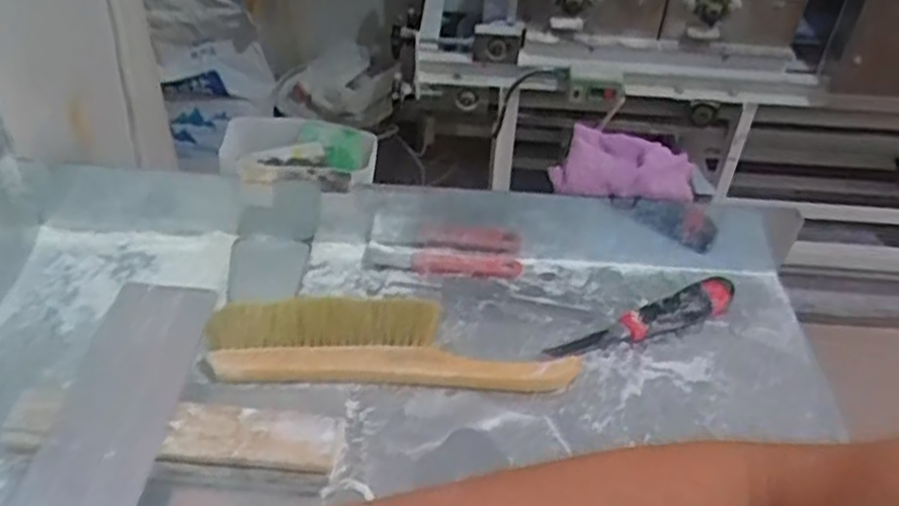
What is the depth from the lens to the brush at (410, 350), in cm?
75.5
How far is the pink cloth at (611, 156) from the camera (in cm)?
82.1
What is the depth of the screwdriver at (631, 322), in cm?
79.2
